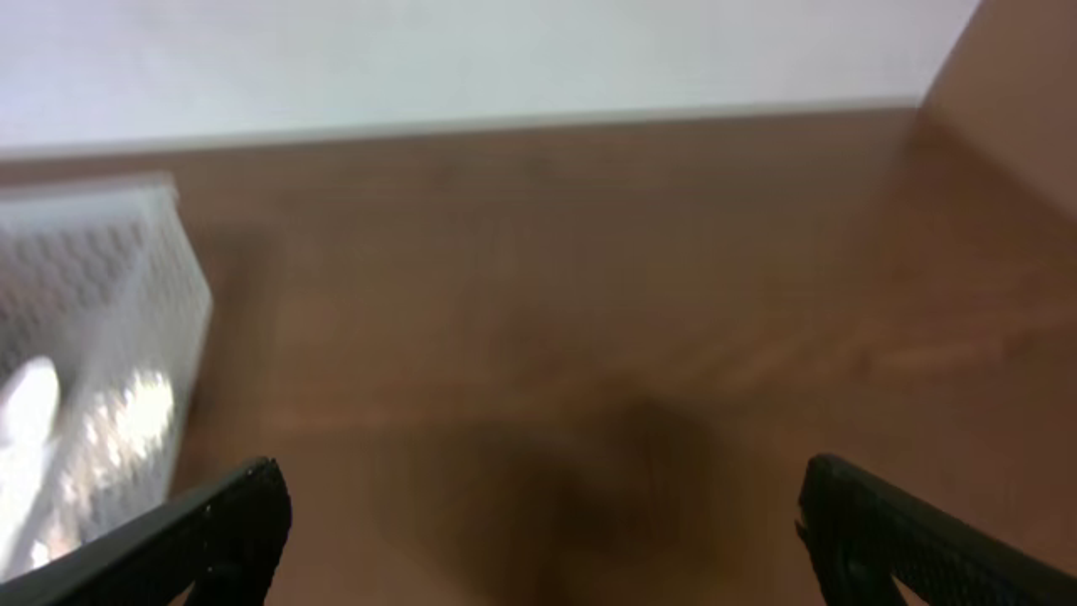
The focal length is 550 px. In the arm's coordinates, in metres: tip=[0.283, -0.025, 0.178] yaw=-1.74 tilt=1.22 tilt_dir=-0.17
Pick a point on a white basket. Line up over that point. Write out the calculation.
White basket: pixel (103, 283)
Going straight down, the gripper lands: below the image
Error right in the image ≈ -0.283 m
Error up in the image ≈ 0.212 m
Image right, in the arm's axes = (cos(yaw), sin(yaw)) = (cos(-1.74), sin(-1.74)) = (-0.168, -0.986)
Image up, in the arm's axes = (-sin(yaw), cos(yaw)) = (0.986, -0.168)
Move = error right · image right + error up · image up = -0.283 · (-0.168, -0.986) + 0.212 · (0.986, -0.168) = (0.257, 0.243) m
Goal = tip + move = (0.283, -0.025) + (0.257, 0.243) = (0.540, 0.218) m
Distance to move = √(0.257² + 0.243²) = 0.354 m
Lined up before moving (within 0.02 m)? 0.354 ≥ 0.02, so no
